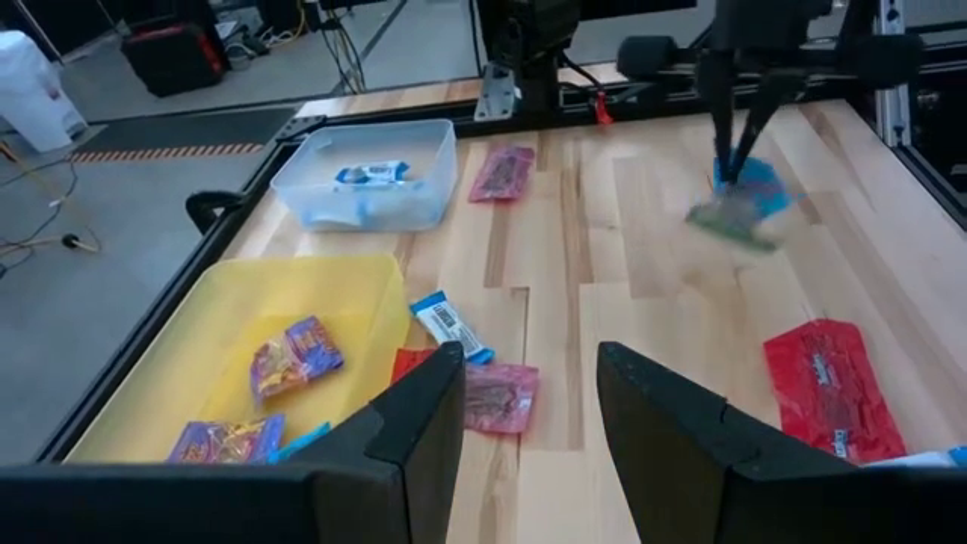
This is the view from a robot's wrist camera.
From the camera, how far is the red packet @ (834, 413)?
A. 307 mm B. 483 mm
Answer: A. 307 mm
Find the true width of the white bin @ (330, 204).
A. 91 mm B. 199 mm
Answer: B. 199 mm
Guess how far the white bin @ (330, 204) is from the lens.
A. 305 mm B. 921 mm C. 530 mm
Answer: C. 530 mm
